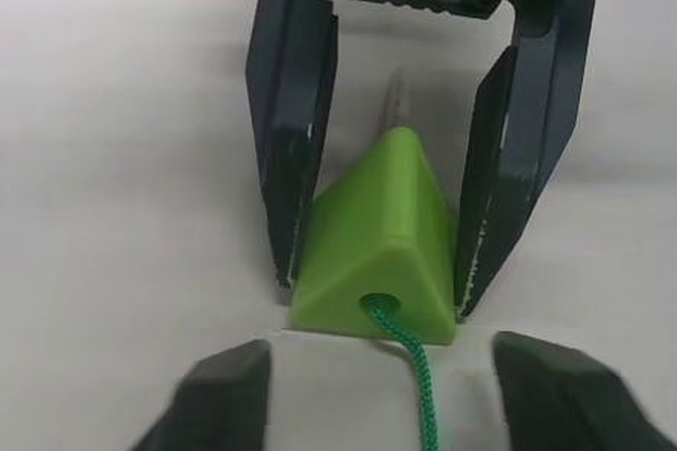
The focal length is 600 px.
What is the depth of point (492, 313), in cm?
11.8
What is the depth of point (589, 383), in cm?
7.3
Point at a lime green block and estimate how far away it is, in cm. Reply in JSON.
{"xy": [378, 239], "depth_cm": 9.8}
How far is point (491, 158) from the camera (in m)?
0.104
